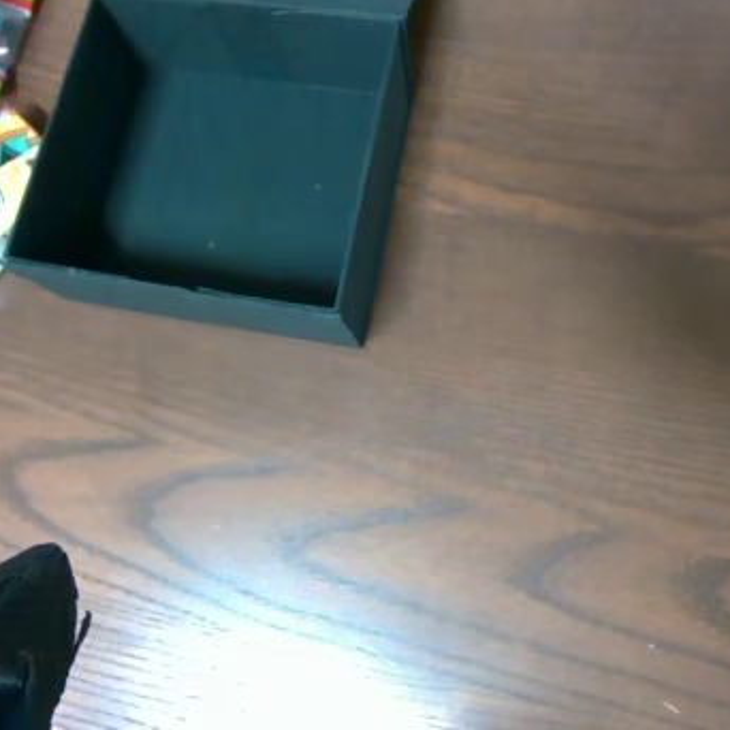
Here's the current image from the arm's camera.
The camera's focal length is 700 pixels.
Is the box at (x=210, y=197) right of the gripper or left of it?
left
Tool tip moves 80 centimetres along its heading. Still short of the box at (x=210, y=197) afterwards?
no
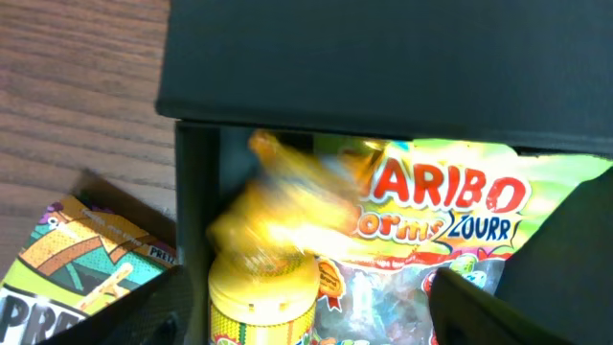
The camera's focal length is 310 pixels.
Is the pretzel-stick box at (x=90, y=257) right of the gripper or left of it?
left
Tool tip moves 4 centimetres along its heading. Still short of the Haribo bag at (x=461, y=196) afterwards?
yes
